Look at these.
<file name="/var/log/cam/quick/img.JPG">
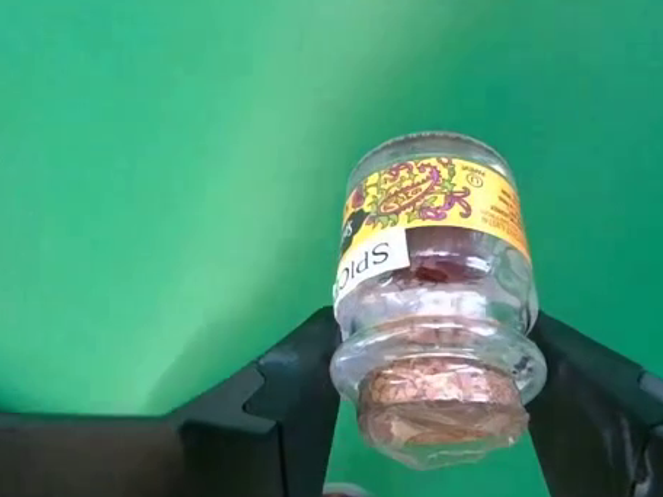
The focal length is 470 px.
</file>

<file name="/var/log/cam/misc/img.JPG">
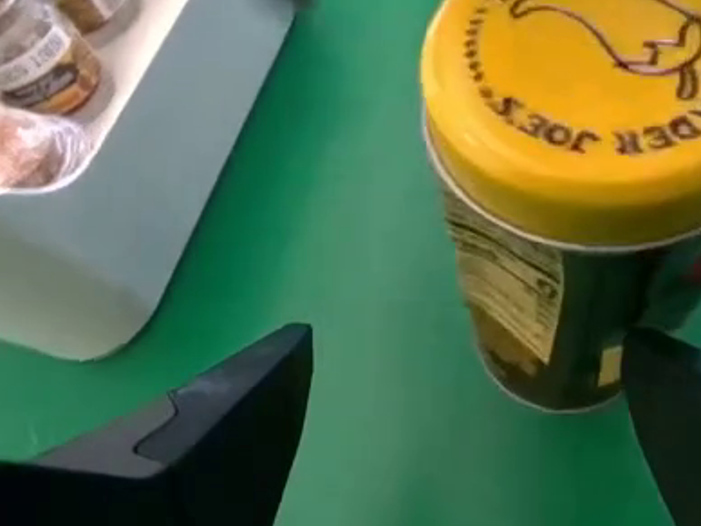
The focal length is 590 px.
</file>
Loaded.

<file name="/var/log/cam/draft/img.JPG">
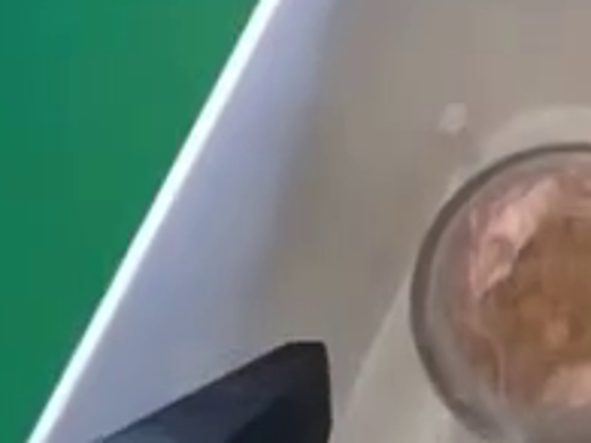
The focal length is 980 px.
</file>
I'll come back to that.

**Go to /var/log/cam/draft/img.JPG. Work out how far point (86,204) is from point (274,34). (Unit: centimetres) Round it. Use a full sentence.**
A straight line from point (86,204) to point (274,34) would be 10 cm long.

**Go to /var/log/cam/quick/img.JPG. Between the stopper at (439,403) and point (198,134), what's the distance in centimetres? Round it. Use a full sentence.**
The direct distance between the stopper at (439,403) and point (198,134) works out to 17 cm.

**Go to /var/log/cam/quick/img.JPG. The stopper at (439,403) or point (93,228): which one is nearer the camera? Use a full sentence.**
From the camera's viewpoint, the closer of the stopper at (439,403) and point (93,228) is the stopper at (439,403).

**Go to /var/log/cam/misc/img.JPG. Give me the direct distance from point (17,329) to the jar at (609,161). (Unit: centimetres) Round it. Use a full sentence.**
The real-world distance between point (17,329) and the jar at (609,161) is approximately 17 cm.

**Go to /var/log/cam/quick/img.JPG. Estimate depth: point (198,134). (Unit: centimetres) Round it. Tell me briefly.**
The camera sees point (198,134) at a depth of 21 cm.

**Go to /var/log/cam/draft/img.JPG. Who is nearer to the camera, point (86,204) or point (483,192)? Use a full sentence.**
Comparing point (86,204) and point (483,192), the smaller distance from the camera belongs to point (483,192).

